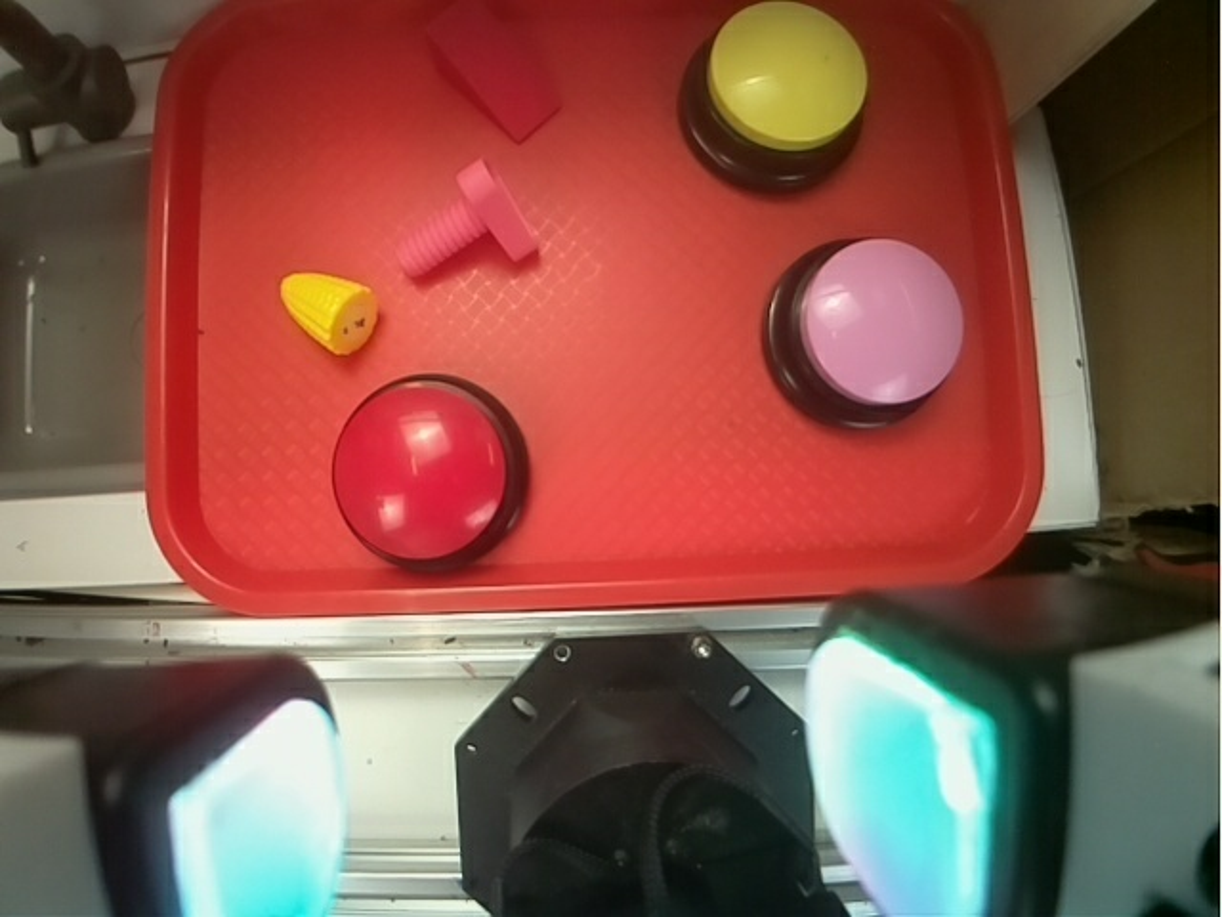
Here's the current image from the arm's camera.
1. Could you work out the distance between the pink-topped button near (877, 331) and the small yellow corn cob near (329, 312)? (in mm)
The small yellow corn cob lies at a distance from the pink-topped button near (877, 331) of about 232 mm.
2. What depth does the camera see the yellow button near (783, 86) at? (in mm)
The z-distance from the camera to the yellow button near (783, 86) is 267 mm.
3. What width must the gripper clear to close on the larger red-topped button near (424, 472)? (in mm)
The true width of the larger red-topped button near (424, 472) is 82 mm.
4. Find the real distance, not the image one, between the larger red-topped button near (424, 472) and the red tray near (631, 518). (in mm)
A string stretched from the larger red-topped button near (424, 472) to the red tray would measure 95 mm.
